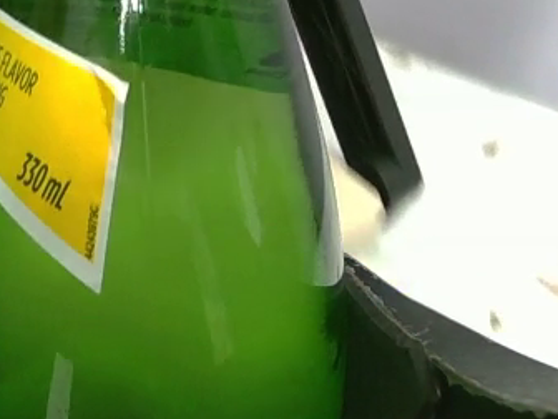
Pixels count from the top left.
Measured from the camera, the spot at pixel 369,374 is 10.7cm away.
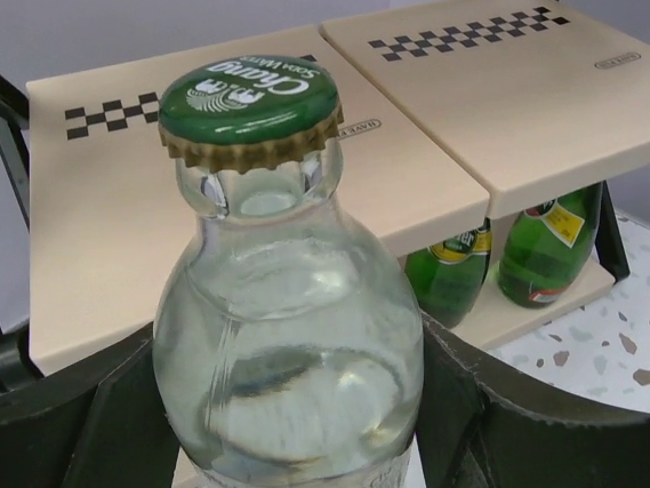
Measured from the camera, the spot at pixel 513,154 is 26.0cm away.
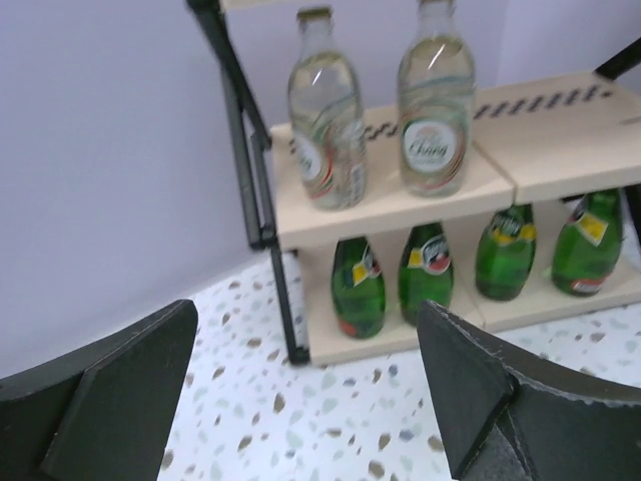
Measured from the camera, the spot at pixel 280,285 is 51.6cm away.
